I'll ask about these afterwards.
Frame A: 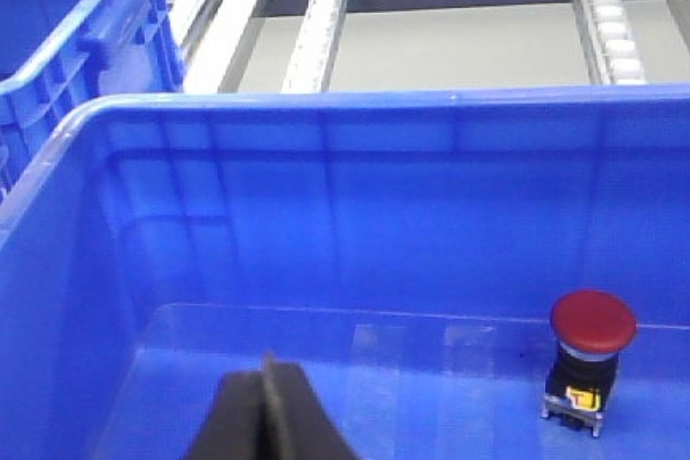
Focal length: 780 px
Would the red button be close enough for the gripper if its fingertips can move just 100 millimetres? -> No
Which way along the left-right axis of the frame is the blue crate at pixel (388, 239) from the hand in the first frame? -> Right
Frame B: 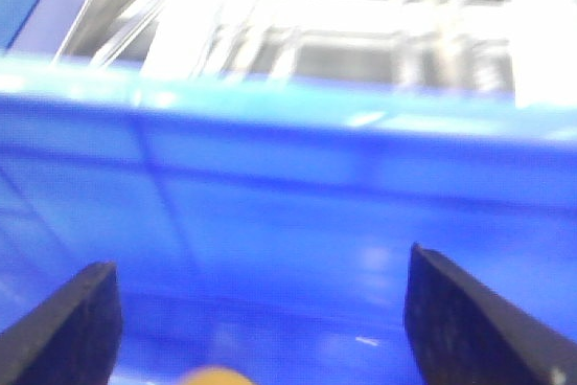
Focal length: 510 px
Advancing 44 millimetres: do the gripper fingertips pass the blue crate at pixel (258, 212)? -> No
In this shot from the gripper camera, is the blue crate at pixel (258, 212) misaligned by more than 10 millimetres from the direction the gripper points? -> Yes
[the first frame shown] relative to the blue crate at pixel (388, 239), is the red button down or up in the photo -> Down
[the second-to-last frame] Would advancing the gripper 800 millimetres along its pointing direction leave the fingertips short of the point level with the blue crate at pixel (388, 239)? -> No
